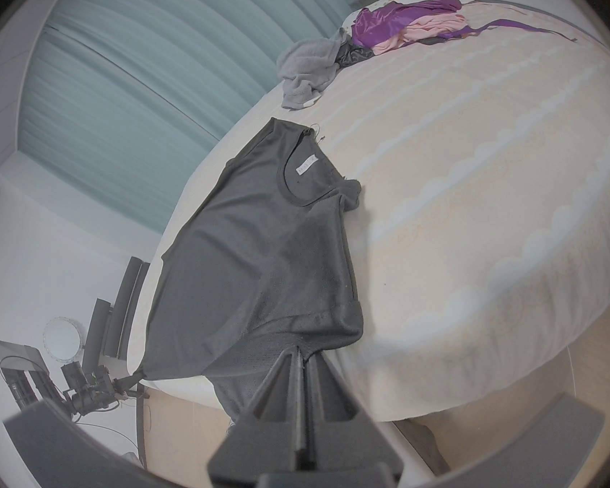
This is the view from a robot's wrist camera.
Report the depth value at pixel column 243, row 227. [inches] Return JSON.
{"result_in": 10.2}
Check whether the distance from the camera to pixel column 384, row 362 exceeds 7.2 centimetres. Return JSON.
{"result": true}
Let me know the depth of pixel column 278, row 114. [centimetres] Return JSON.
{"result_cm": 48.4}
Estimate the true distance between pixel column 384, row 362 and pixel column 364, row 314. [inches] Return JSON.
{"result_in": 1.3}
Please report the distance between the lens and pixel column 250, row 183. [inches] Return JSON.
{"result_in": 12.9}
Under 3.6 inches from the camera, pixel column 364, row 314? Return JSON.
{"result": false}
